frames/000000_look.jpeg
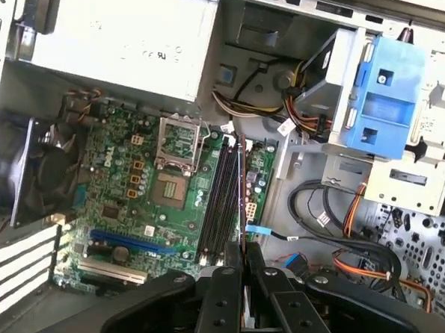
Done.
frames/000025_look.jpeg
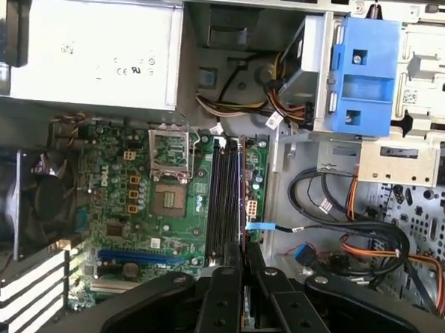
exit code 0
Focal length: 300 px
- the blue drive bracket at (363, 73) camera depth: 211 millimeters
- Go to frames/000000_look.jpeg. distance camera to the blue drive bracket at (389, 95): 212 millimeters
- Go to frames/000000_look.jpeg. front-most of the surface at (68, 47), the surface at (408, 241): the surface at (68, 47)
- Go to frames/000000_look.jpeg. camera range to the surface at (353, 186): 326 millimeters
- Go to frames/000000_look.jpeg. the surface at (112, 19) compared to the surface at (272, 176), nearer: the surface at (112, 19)
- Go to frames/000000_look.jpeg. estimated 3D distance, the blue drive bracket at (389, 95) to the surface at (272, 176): 187 millimeters
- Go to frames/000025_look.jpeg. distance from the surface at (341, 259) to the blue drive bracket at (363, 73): 232 millimeters
